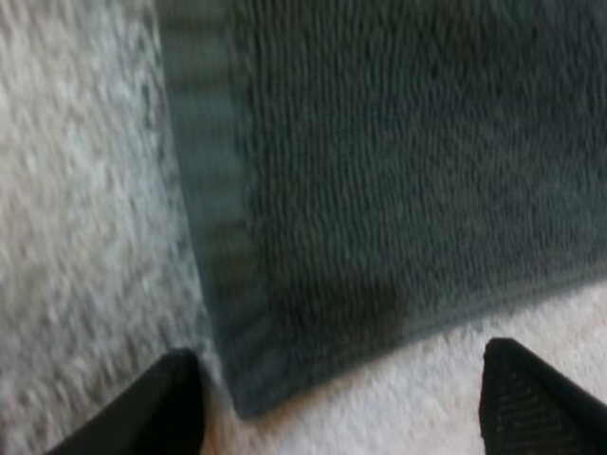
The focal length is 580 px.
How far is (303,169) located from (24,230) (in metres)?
0.051

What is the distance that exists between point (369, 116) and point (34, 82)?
6.2 centimetres

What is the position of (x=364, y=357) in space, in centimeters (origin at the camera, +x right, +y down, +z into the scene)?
(1.1, 2.8, 13.6)

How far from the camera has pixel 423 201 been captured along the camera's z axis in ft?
0.436

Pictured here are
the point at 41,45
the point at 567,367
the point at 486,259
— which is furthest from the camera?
the point at 567,367

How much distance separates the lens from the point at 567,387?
0.081 metres

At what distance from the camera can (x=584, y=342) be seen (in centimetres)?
18.4

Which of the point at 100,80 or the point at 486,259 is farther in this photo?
the point at 486,259

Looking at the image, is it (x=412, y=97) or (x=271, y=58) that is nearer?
(x=271, y=58)

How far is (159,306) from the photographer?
110mm

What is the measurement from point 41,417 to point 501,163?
117 mm

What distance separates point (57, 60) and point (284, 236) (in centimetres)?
5.1

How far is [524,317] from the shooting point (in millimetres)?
165

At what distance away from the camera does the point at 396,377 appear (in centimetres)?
14.4

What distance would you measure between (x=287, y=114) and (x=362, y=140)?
19mm

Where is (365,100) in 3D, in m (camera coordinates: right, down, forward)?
(0.010, -0.028, 0.118)

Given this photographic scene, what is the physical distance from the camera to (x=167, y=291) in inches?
4.35

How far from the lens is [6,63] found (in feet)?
0.300

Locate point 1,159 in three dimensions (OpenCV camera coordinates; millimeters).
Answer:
(-51, -13, 93)

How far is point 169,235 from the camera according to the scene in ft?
0.355

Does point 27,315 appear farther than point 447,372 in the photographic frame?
No

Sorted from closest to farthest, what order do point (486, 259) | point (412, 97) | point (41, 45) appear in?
point (41, 45), point (412, 97), point (486, 259)
